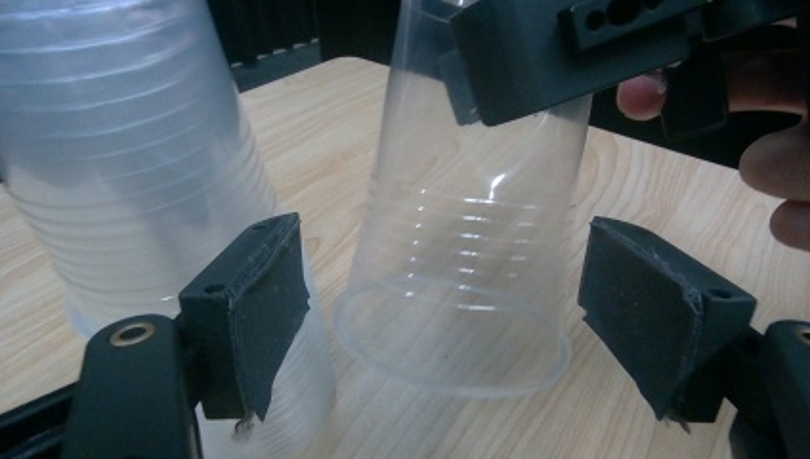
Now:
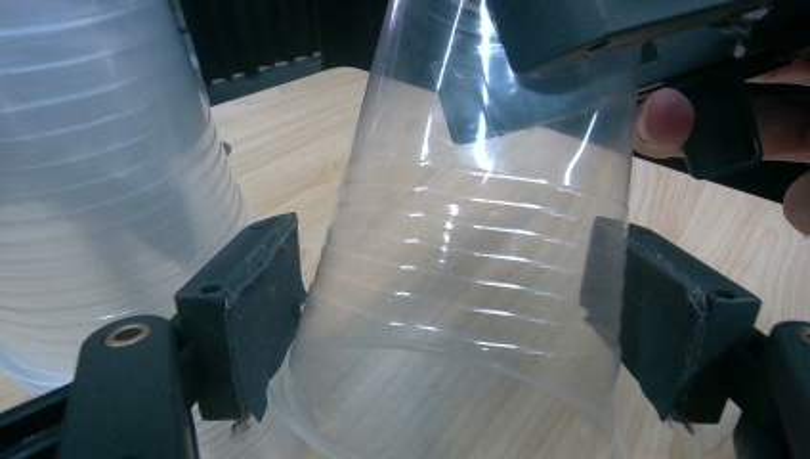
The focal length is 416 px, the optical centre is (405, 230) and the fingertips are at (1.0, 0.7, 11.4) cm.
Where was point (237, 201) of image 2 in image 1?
[268, 187]
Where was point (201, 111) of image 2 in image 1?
[237, 105]
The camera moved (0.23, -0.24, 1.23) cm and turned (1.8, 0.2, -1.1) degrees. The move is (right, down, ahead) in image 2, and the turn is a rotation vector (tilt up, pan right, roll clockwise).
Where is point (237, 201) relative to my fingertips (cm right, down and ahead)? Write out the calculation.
Match in image 1: (268, 187)
Lens distortion: small
Without the rotation = (268, 187) rotated by (-1.8, -0.2, 1.1) degrees = (268, 197)
Shift in x = 268 - 237 = 31 px
Pixels from centre = 268 - 405 = -137 px
Depth = (focal length * move right - pixels from centre * move ahead) / shift = (416 * 0.23 - (-137) * 1.23) / 31 = (95.68 - (-168.51)) / 31 = 264.19 / 31 = 8.5 cm
Right of the camera = (x - centre x) * depth / focal length = (237 - 405) * 8.5 / 416 = -3.4 cm
Down from the camera = (y - centre y) * depth / focal length = (201 - 230) * 8.5 / 416 = -0.6 cm
From the fingertips = (right, down, depth) - fingertips = (-3.4, -0.6, 8.5) - (1.0, 0.7, 11.4) = (-4.4, -1.3, -2.9) cm
Is that point where the fingertips would close? no
